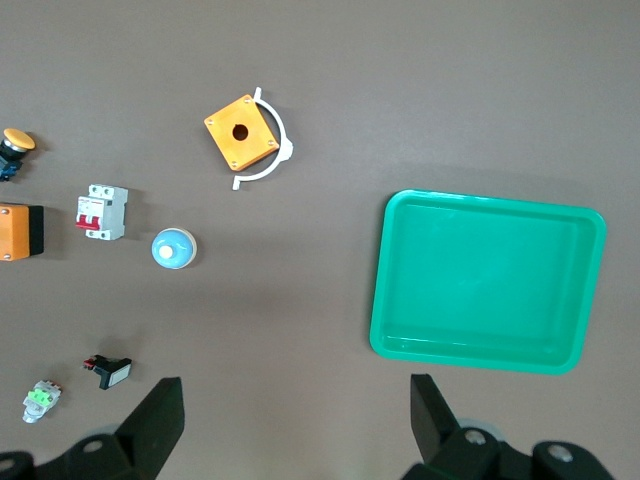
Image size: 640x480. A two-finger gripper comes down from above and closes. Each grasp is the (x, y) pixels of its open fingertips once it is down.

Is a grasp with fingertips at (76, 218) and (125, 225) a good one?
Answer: Yes

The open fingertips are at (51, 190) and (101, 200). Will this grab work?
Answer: No

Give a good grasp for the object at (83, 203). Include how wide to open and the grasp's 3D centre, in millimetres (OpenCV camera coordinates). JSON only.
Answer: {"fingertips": [[95, 241], [110, 183]], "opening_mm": 90, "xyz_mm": [-321, -42, 562]}

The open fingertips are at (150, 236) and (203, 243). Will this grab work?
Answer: Yes

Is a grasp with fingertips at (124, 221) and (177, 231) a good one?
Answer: No

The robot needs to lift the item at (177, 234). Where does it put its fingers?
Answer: [[165, 222], [187, 270]]

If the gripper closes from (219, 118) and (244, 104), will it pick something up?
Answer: No

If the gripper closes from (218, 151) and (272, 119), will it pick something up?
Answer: Yes

